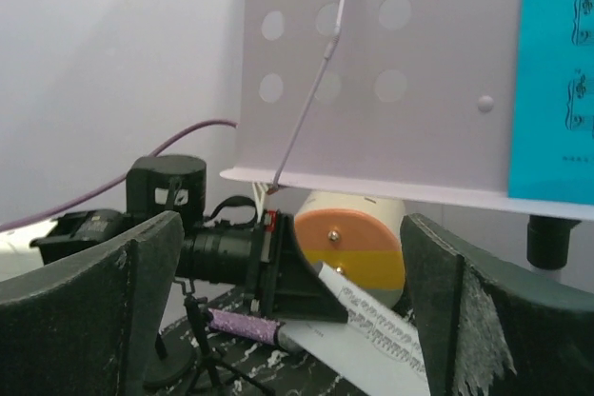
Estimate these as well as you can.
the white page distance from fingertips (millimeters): 299
